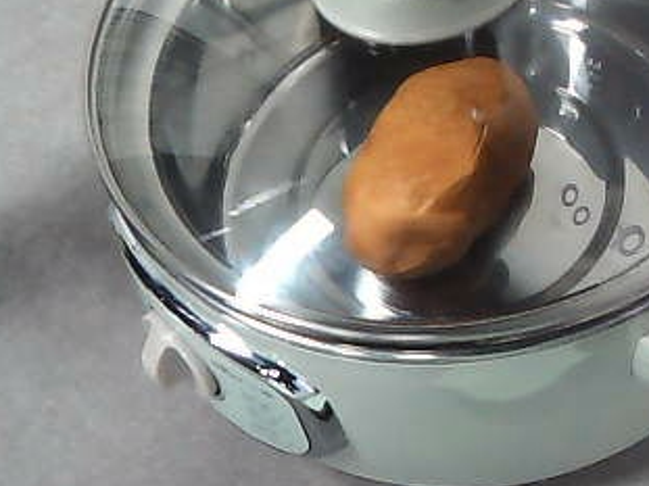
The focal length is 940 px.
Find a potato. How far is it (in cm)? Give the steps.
Position in the image: (439, 169)
Opposite edges: (377, 271), (502, 64)
Span in pixels = √((502 - 377)² + (271 - 64)²) = 242 px
Real span ≈ 8.8 cm
Depth = focal length × real span / span in pixels = 940 × 8.8 / 242 = 34.2 cm
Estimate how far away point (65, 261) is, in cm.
48.4
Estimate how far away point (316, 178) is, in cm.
42.2
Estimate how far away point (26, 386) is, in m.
0.457
